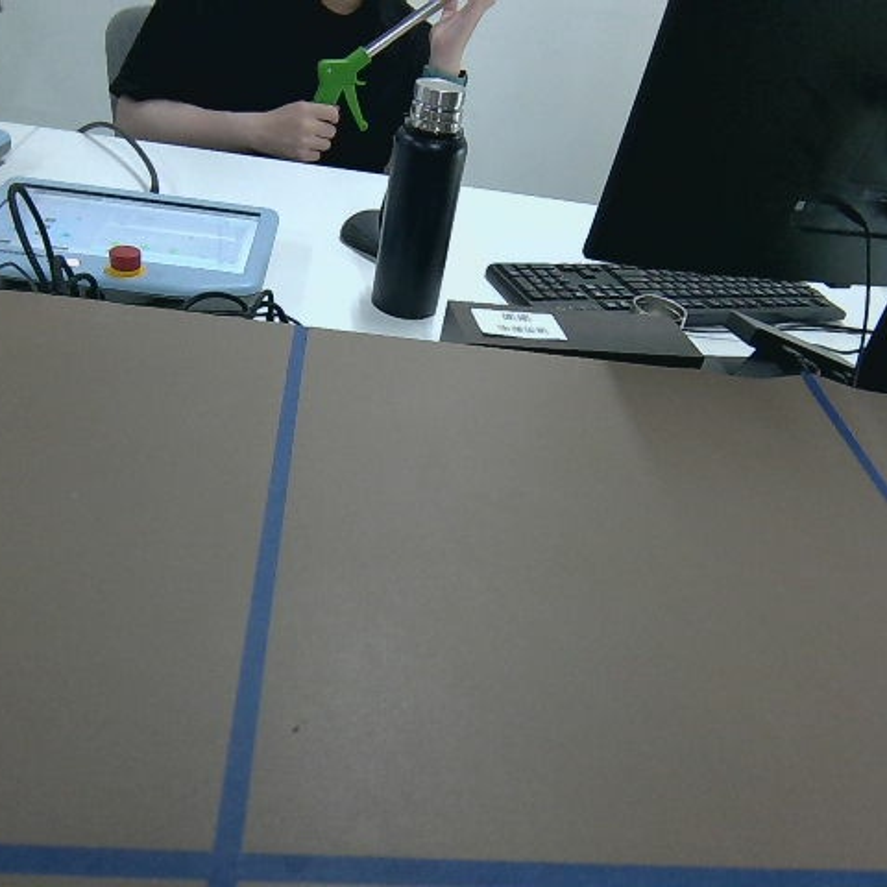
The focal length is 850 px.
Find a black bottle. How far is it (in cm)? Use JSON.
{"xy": [429, 139], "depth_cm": 78.8}
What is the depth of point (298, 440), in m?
0.507
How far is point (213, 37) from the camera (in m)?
1.280
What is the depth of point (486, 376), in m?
0.607
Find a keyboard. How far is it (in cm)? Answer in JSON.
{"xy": [560, 287], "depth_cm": 96.1}
